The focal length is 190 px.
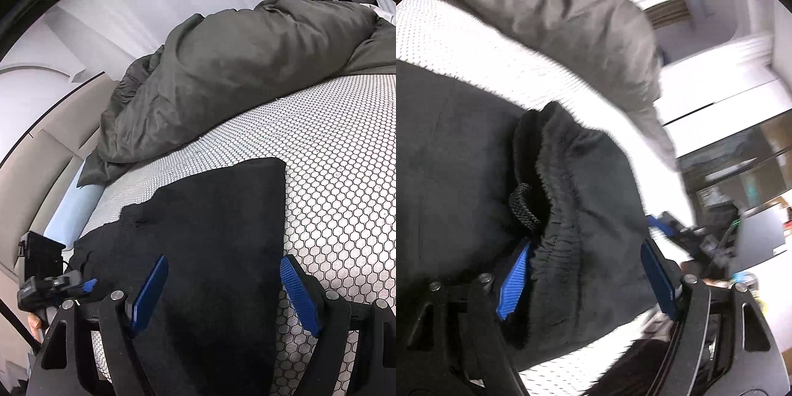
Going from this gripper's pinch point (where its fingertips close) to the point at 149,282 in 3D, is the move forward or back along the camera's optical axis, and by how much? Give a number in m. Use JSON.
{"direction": "back", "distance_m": 0.037}

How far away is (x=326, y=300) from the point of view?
2.27 inches

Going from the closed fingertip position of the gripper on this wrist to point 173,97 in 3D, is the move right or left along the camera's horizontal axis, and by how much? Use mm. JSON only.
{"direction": "left", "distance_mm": 89}

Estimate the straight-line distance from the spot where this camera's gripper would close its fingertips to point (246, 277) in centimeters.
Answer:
4.1

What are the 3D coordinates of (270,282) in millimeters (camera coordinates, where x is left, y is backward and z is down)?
(-59, -136, 70)

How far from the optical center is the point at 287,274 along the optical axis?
9.5cm

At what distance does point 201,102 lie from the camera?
428 millimetres

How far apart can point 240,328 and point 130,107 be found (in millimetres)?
744

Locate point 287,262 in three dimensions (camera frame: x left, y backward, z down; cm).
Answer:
(-5.3, -9.9, 3.9)

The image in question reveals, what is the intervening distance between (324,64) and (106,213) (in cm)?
77.3

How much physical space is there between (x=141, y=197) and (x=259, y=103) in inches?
15.08

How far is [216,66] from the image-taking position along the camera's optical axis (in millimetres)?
361

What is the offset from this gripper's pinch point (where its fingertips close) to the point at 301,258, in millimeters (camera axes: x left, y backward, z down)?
(-81, -23, 13)

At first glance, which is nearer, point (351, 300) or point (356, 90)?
point (351, 300)

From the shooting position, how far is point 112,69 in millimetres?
1302

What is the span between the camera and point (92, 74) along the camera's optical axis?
132.8 centimetres

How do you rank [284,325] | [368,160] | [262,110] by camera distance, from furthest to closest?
1. [262,110]
2. [368,160]
3. [284,325]

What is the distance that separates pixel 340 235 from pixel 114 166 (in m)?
0.816

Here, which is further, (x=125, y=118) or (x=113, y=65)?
(x=113, y=65)

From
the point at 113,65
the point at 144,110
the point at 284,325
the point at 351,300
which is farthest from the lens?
the point at 113,65

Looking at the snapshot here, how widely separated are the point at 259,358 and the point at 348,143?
10.89 inches

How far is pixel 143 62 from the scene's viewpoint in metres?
0.715

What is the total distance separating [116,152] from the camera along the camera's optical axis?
2.216 ft

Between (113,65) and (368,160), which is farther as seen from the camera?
(113,65)

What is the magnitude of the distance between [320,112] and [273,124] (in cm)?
9.7

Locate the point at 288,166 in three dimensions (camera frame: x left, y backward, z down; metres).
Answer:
(-0.124, -0.238, -0.045)

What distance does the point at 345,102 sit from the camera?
0.242 metres
